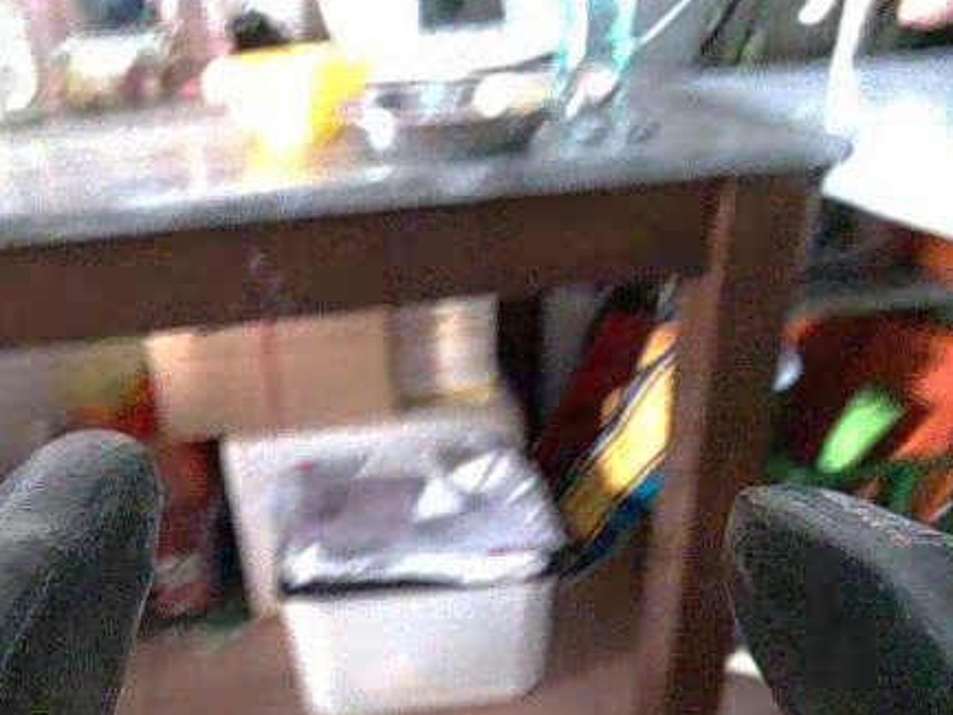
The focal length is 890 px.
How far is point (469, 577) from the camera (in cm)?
96.7
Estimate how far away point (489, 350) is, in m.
1.175
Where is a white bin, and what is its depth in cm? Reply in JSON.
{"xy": [386, 652], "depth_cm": 102.6}
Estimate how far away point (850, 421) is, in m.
1.047
